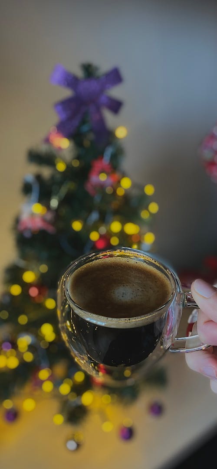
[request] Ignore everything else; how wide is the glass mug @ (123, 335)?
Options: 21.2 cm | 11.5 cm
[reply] 11.5 cm
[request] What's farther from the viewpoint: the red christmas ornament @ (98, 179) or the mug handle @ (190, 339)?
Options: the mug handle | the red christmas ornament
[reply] the red christmas ornament
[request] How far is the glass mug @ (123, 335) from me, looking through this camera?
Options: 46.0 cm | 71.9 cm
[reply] 46.0 cm
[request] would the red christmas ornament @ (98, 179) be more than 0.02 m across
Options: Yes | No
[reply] Yes
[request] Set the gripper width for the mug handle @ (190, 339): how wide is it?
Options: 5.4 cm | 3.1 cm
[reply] 3.1 cm
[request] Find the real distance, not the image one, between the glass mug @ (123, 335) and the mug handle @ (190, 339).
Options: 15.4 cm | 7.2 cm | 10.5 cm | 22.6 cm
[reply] 7.2 cm
